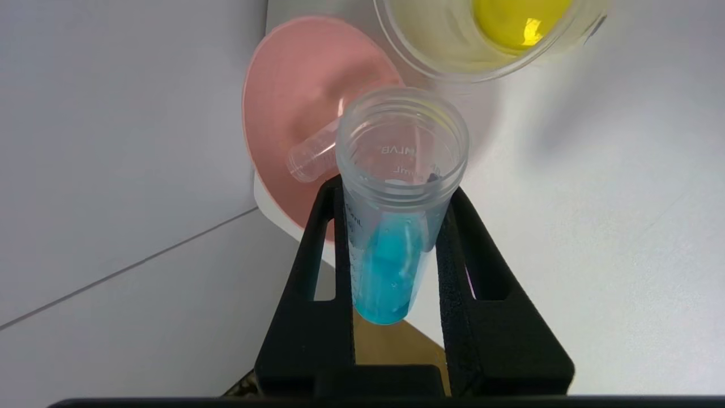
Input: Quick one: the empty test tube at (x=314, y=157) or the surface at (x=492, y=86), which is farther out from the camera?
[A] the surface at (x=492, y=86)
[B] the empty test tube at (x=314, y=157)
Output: B
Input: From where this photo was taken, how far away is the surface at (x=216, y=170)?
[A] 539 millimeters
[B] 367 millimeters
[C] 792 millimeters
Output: B
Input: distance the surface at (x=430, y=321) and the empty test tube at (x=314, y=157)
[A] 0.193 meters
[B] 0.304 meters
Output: A
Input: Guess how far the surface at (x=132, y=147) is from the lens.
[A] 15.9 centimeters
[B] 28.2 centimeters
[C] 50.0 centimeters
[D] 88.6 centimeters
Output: B
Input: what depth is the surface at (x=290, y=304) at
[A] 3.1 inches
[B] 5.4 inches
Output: A
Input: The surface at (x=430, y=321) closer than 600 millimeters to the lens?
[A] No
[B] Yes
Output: B
